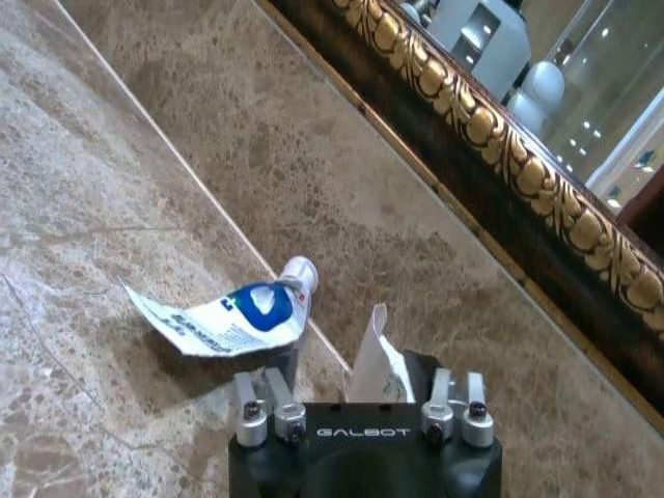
**Question:** Give the depth of the spot at (x=614, y=175) relative to the camera. Answer in millimetres. No need to be exact.
**Answer:** 1612 millimetres

**Question:** What's the distance to the spot at (x=228, y=274) from the camera position (millimetres)? No need to be exact.
**Answer:** 251 millimetres

**Question:** How far off is the spot at (x=464, y=256) from whoever took this picture (millimetres)? No need to be exact.
**Answer:** 238 millimetres

**Question:** Tell me the distance between the camera and the spot at (x=213, y=437). Answer in millimetres. No need to be exact.
**Answer:** 162 millimetres

**Question:** Is it the case that the spot at (x=420, y=39) lies farther from the camera than the spot at (x=422, y=442)? Answer yes or no.
**Answer:** yes

**Question:** Work out how far the spot at (x=614, y=175) is from the spot at (x=228, y=274). Answer in millimetres. No need to be exact.
**Answer:** 1981 millimetres

